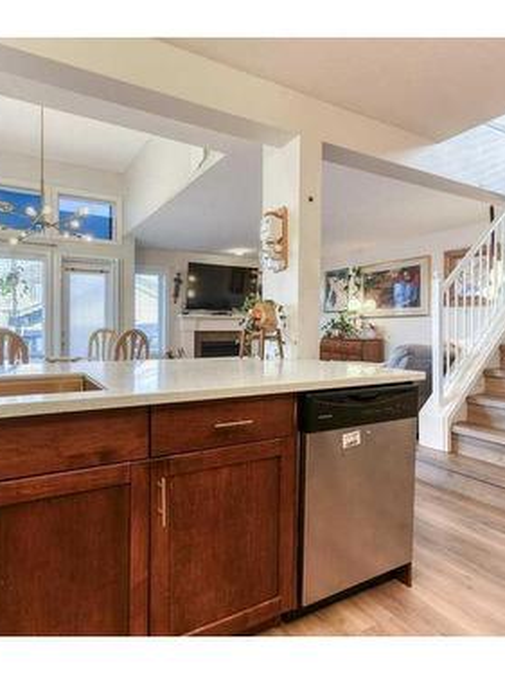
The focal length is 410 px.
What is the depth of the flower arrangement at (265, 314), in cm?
234.8
